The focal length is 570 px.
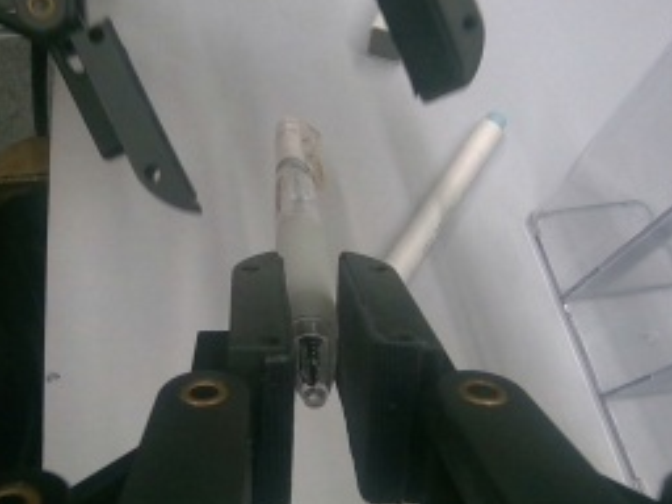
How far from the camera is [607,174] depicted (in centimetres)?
21.8

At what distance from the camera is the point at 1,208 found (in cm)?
27.1

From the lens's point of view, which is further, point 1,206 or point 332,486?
point 1,206

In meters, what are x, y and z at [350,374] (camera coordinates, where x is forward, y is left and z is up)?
(0.088, -0.002, -0.019)

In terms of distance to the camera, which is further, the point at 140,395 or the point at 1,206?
the point at 1,206

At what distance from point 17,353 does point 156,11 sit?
0.628 ft

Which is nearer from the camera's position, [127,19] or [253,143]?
[253,143]

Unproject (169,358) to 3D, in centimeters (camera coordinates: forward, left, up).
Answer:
(21.6, 6.5, -4.2)

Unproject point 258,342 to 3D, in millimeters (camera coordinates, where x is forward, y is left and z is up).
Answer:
(76, 11, -12)

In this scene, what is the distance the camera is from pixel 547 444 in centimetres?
6.5

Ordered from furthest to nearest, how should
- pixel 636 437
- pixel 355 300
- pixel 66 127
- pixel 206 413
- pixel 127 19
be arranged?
pixel 127 19
pixel 66 127
pixel 636 437
pixel 355 300
pixel 206 413

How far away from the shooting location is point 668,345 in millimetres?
250

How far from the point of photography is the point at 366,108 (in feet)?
0.94

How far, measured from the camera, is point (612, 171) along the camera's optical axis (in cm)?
21.5

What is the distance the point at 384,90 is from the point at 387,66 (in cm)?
1.6

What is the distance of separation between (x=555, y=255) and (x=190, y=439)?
23.2 centimetres

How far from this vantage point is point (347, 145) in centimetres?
27.6

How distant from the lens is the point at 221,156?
26.3cm

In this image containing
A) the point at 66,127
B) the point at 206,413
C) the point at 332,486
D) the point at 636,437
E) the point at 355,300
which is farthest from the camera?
the point at 66,127

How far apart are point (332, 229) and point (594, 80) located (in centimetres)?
16.7

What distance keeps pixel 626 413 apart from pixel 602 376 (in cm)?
1.5

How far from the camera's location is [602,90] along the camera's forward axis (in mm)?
314

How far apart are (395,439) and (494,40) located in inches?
11.37
